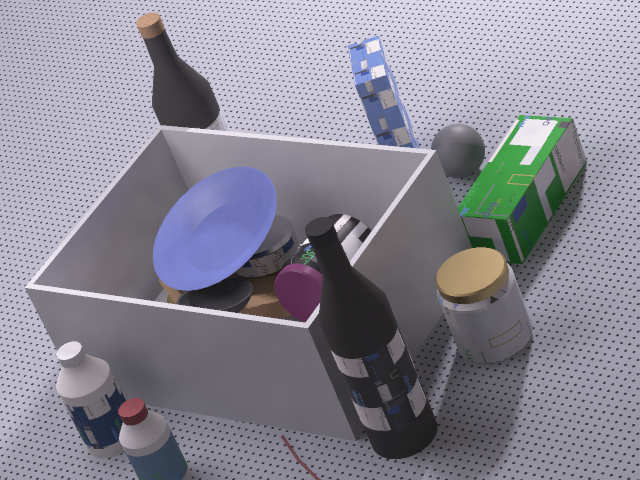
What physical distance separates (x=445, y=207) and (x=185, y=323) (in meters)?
0.33

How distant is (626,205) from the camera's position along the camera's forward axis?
2.90 metres

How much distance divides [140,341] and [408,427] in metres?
0.35

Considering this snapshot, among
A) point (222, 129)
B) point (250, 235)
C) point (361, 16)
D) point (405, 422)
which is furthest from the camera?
point (361, 16)

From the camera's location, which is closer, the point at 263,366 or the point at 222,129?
the point at 263,366

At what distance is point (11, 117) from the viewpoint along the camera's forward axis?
3.50 m

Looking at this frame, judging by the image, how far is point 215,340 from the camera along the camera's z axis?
2.74 m

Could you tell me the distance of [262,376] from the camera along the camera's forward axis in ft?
8.99

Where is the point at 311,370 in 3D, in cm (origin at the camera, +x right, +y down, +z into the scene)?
(-0.9, 14.1, 268.6)

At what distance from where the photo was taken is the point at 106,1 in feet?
12.04

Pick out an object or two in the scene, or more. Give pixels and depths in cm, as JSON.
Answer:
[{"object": "box", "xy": [523, 185], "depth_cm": 288.1}, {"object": "jar", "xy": [483, 305], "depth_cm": 270.7}]

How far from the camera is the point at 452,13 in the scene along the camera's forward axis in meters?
3.34

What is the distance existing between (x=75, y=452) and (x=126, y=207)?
311mm

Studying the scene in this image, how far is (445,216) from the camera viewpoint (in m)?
2.84

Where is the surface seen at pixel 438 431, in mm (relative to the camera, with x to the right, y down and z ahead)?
(129, 208, 2705)

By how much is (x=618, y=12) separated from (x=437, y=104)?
0.875 feet

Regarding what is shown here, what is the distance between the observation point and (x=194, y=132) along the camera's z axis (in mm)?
3001

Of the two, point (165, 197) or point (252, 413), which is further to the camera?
point (165, 197)
